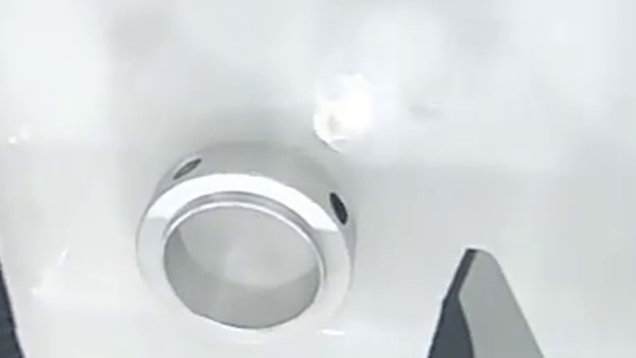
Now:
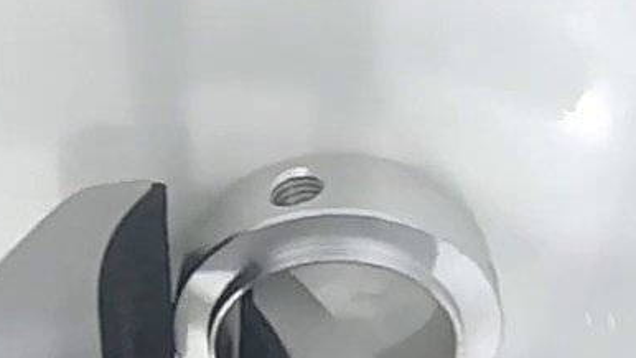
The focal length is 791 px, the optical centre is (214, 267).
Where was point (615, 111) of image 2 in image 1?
out of view
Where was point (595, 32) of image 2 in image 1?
out of view
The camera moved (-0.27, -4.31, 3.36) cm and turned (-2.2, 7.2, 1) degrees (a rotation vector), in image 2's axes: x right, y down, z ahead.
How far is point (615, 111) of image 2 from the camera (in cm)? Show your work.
Match in image 1: out of view, so can't triangulate
Depth by eye ≈ 10.4 cm
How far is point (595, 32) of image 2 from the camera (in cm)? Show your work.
Match in image 1: out of view, so can't triangulate
Depth by eye ≈ 9.7 cm
